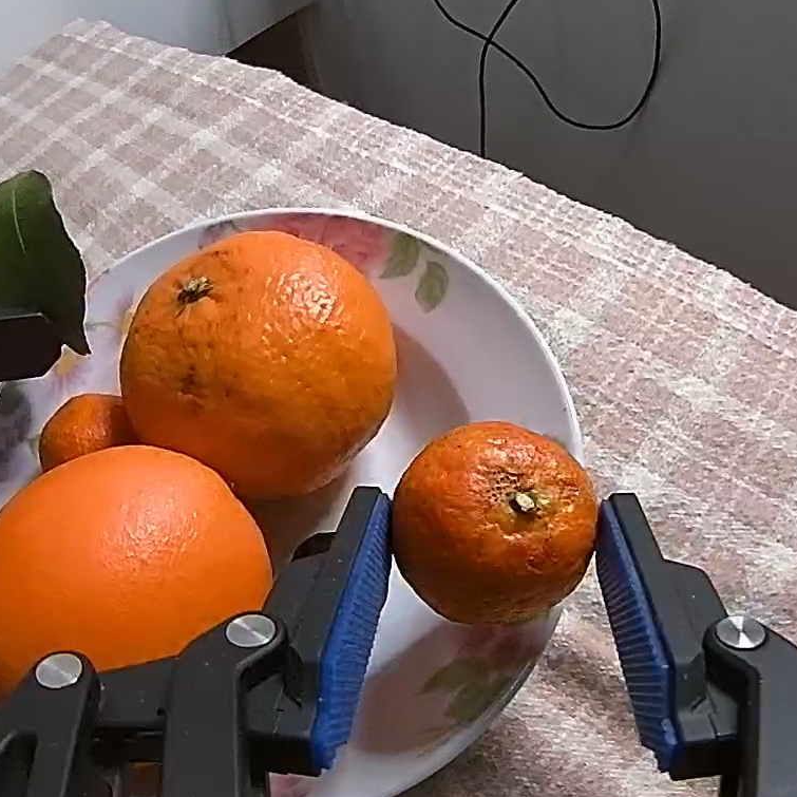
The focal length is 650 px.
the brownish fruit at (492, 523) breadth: 3.6 centimeters
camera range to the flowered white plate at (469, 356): 18.2 centimeters
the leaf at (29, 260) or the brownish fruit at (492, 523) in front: the brownish fruit
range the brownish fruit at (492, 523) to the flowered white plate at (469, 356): 8.1 centimeters
